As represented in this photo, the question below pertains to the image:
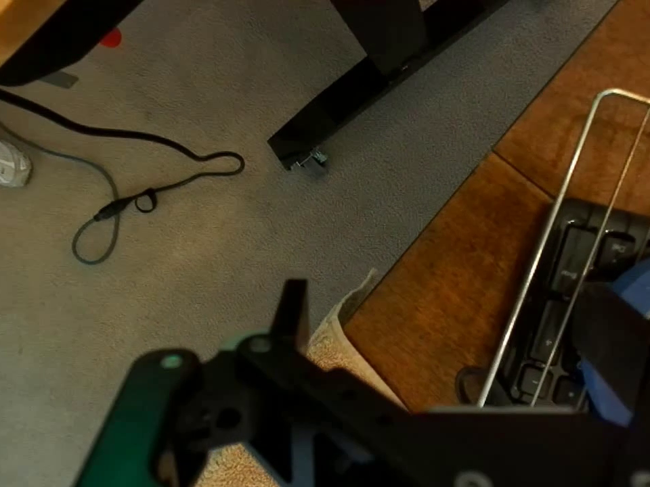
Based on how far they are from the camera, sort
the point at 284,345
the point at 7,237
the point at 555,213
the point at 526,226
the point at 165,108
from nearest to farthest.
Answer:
the point at 284,345 → the point at 555,213 → the point at 526,226 → the point at 165,108 → the point at 7,237

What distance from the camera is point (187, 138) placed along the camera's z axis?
4.075ft

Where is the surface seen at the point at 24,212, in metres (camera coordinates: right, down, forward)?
(-0.804, -0.084, 1.370)

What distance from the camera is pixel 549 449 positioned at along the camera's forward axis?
0.277 feet

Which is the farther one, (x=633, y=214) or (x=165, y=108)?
(x=165, y=108)

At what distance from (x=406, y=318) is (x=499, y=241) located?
0.072 metres

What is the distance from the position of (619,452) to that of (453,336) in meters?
0.224

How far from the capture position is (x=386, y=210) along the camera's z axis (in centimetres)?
111.6

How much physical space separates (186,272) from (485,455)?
124.4cm

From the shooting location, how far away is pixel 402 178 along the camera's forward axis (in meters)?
1.102

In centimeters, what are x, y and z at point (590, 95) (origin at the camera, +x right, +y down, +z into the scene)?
(14.7, -8.2, 27.0)

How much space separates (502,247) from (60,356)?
1.381 m

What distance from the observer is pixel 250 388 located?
0.111 metres

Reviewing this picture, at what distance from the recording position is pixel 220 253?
1.236m

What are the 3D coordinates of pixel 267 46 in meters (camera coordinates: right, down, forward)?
(-0.134, -0.462, 1.173)

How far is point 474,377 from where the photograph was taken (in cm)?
28.4

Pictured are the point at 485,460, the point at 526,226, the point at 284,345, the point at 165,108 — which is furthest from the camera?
the point at 165,108

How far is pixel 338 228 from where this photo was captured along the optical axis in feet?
3.777

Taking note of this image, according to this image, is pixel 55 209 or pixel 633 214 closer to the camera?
pixel 633 214

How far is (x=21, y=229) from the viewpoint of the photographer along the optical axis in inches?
54.10

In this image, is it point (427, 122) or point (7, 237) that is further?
point (7, 237)

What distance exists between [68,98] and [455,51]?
3.222ft

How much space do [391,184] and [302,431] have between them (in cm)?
104.0
